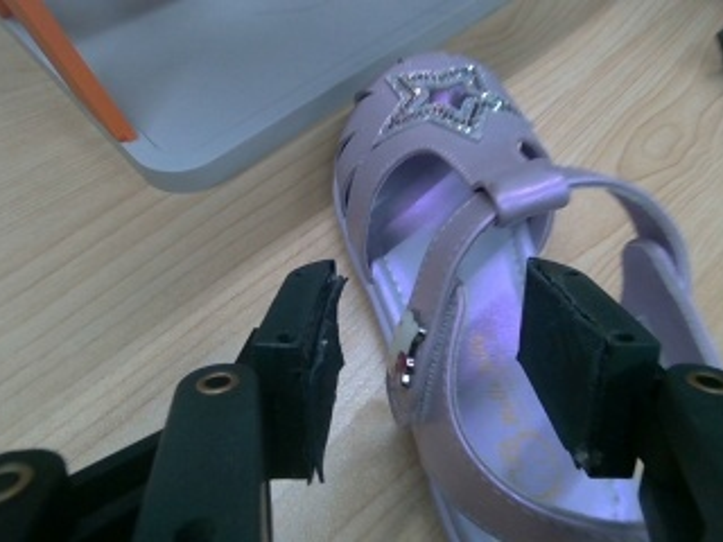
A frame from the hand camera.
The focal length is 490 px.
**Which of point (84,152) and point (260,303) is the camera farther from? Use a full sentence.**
Of point (84,152) and point (260,303), the more distant from the viewpoint is point (84,152).

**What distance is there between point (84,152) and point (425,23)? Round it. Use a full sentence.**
The straight-line distance between point (84,152) and point (425,23) is 16 cm.

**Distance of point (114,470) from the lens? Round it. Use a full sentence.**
The depth at point (114,470) is 6 cm.

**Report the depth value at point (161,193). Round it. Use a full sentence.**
Point (161,193) is at a depth of 19 cm.

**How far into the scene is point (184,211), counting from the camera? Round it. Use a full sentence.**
Point (184,211) is at a depth of 19 cm.

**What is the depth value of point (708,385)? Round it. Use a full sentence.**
Relative to the camera, point (708,385) sits at a depth of 6 cm.

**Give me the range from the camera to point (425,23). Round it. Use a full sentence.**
The range from the camera to point (425,23) is 23 cm.

